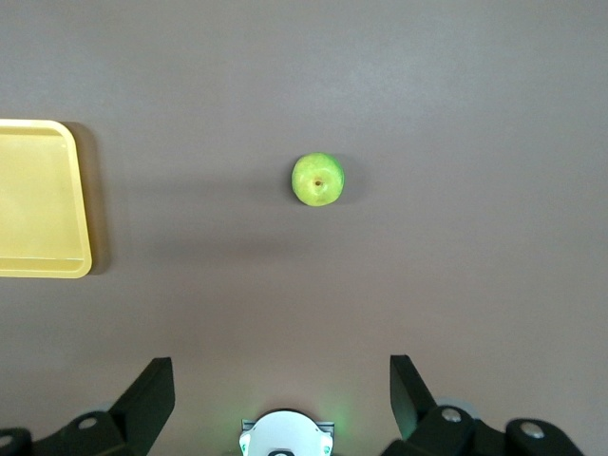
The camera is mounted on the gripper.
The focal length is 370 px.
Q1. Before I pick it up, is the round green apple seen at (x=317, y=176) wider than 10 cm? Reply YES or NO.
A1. NO

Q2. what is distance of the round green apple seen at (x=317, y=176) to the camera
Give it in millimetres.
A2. The depth is 537 mm.

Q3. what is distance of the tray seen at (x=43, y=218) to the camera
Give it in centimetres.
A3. 63.1 cm from the camera.

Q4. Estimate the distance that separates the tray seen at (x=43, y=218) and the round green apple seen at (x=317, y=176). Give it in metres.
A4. They're about 0.486 m apart.

